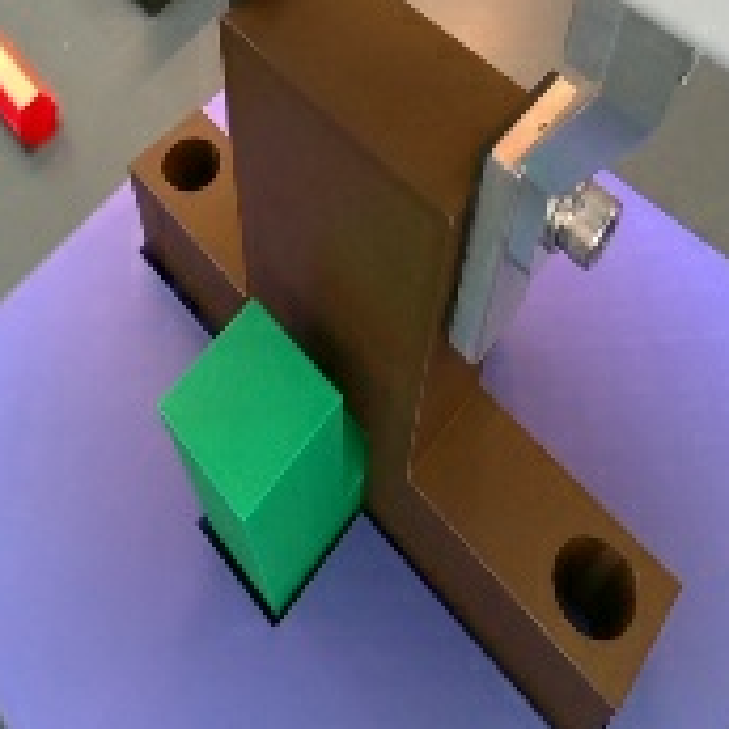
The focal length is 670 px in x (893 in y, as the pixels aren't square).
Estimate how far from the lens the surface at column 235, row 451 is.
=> I'd estimate 14.3 centimeters.
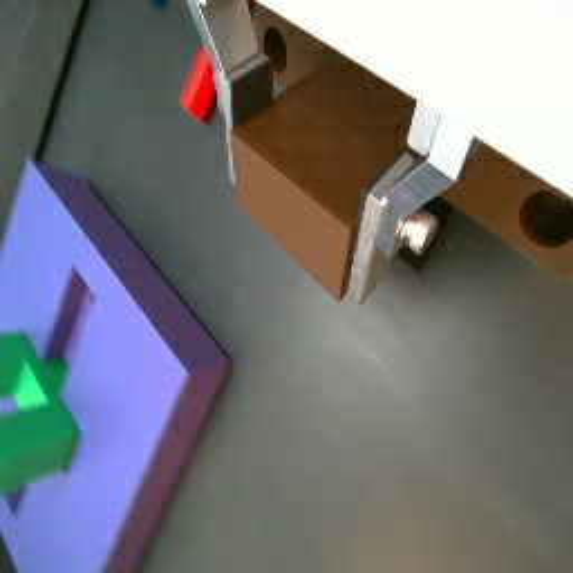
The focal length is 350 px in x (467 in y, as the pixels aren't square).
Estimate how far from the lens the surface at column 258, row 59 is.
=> I'd estimate 14.5 centimeters.
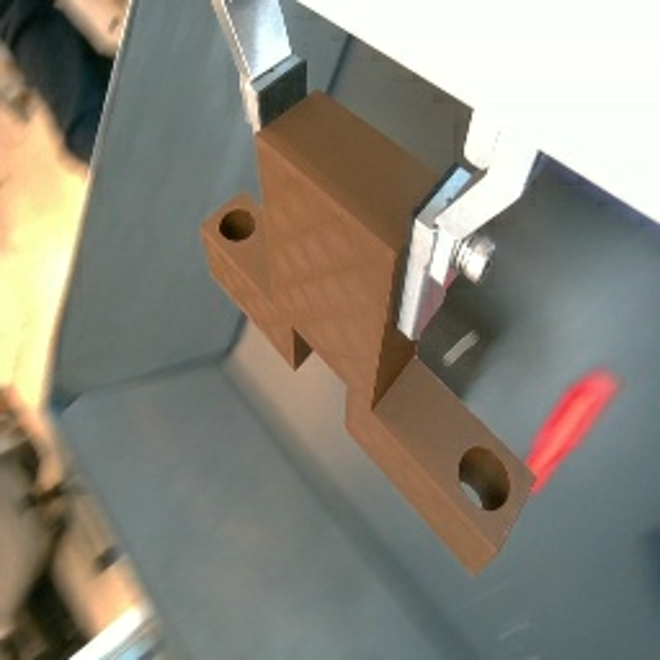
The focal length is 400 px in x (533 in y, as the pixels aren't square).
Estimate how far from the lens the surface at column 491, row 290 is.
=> I'd estimate 38.6 centimeters.
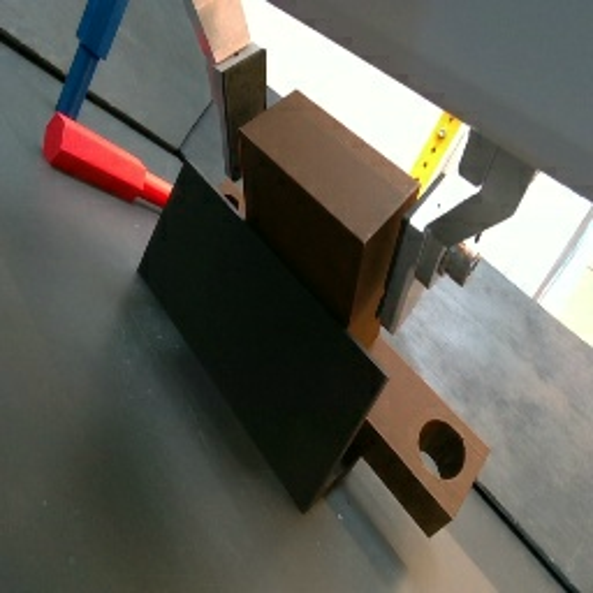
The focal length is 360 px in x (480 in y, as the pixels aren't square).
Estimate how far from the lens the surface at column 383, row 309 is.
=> I'd estimate 12.3 centimeters.
